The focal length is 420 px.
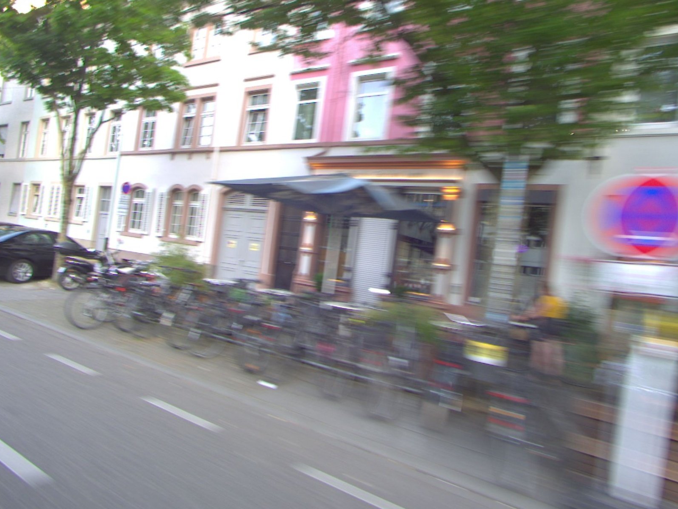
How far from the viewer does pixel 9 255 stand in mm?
10830

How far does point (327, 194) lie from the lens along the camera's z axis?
572cm

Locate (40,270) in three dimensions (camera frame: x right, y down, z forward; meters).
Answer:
(-8.33, 0.45, 11.70)

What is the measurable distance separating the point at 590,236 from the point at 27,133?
1077 inches

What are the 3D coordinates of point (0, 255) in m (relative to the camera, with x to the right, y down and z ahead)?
(-8.61, 0.02, 10.70)

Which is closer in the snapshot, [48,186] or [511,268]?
[511,268]

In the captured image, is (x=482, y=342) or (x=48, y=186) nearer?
(x=482, y=342)

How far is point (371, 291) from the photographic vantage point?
11.3 metres

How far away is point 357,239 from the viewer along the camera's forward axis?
1163 centimetres

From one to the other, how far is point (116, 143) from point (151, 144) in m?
3.02

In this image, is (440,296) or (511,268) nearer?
(511,268)

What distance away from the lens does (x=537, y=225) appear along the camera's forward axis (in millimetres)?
12989

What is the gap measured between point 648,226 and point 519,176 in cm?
236

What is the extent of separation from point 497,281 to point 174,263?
659 cm

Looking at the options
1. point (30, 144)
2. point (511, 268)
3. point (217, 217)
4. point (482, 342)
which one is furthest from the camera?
point (30, 144)

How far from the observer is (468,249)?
10015mm

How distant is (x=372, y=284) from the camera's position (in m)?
11.3

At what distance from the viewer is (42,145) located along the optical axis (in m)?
22.4

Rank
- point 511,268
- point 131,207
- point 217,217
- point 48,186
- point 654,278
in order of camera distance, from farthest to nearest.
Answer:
point 48,186 > point 131,207 > point 217,217 > point 511,268 > point 654,278

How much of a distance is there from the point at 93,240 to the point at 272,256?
10.4 m

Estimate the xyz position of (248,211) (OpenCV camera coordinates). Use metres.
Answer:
(-3.03, -1.40, 14.12)

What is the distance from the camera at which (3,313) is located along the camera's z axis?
303 inches

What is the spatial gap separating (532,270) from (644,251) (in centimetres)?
1185
